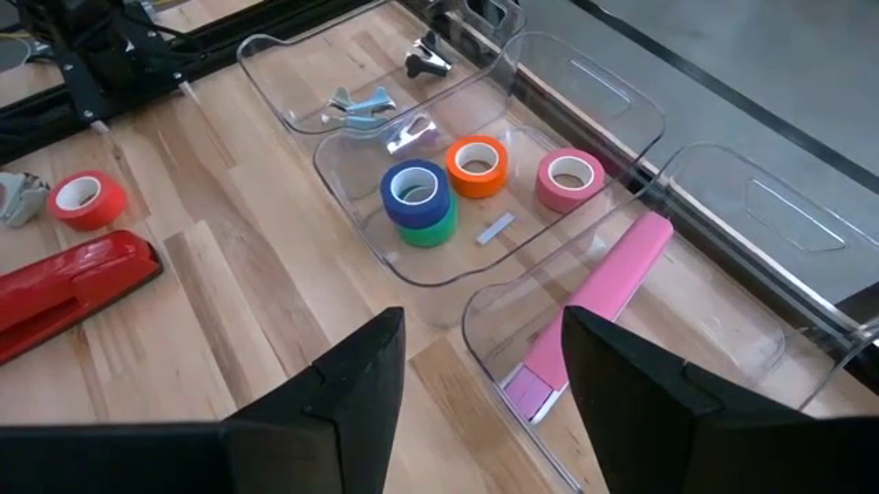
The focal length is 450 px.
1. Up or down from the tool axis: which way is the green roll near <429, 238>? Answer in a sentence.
For pointing at the green roll near <429, 238>, the required vertical shift in the tool frame is down.
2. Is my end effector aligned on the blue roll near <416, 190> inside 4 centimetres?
No
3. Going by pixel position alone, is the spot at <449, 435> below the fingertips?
Yes.
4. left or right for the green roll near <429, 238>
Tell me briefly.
Left for the green roll near <429, 238>.
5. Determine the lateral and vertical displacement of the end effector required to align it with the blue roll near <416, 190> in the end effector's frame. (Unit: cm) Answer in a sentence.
The alignment correction needed for the blue roll near <416, 190> in gripper coordinates is 3.7 centimetres to the left and 3.9 centimetres down.
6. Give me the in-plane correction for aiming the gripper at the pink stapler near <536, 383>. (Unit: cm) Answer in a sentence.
You'd go 5.1 centimetres to the right and 13.8 centimetres down.
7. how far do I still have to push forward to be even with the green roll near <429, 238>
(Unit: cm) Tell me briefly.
Approximately 29.5 centimetres.
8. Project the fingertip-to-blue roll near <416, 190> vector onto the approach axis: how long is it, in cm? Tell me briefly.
Looks like 30.6 centimetres.
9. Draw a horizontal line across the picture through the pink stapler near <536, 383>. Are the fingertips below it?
No.
